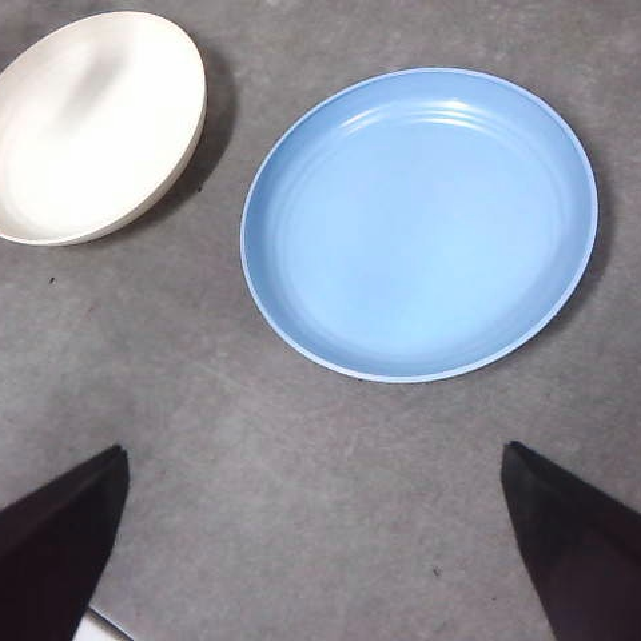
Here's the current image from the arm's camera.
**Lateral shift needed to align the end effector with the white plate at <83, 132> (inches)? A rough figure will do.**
7 in to the left

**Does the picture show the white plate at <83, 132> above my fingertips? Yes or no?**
Yes

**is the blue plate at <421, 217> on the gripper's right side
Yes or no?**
Yes

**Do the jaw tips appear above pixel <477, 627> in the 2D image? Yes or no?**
Yes

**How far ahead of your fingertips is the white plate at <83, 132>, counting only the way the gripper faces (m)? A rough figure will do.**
Approx. 0.38 m

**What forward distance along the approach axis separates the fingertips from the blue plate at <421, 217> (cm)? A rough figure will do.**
Approx. 26 cm

